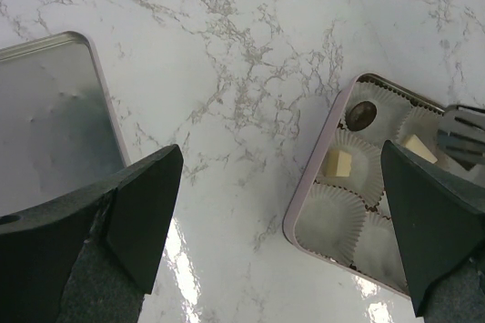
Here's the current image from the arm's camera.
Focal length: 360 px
<question>What horizontal direction, left or right, takes the dark brown chocolate at column 362, row 114 to the tray at column 53, row 138 in this picture?</question>
<answer>left</answer>
<question>Does a forward move of 7.2 centimeters leave the gripper's fingertips short of the tray at column 53, row 138? Answer yes or no.</question>
<answer>yes</answer>
<question>If the camera-carrying gripper advances 7.3 centimeters, do the fingertips stop short of the point even with the dark brown chocolate at column 362, row 114? Answer yes or no.</question>
<answer>yes</answer>
